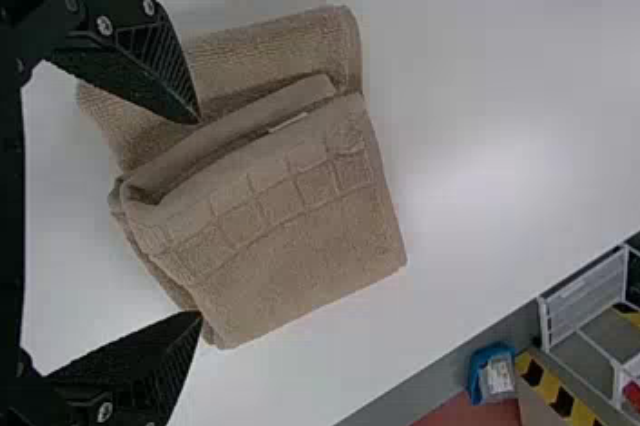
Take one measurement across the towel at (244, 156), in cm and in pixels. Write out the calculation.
Actual size: about 21.3 cm
Edges: (210, 33), (290, 319)
Apparent size = sqrt((290 - 210)^2 + (319 - 33)^2) = 297 px
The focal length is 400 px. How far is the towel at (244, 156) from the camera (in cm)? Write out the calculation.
Distance = focal length * actual size / apparent size = 400 * 21.3 / 297 = 28.7 cm
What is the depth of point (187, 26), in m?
0.244
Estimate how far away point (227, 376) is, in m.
0.371
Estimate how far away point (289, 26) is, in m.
0.247
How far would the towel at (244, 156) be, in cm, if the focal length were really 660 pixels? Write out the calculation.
Distance = focal length * actual size / apparent size = 660 * 21.3 / 297 = 47.3 cm
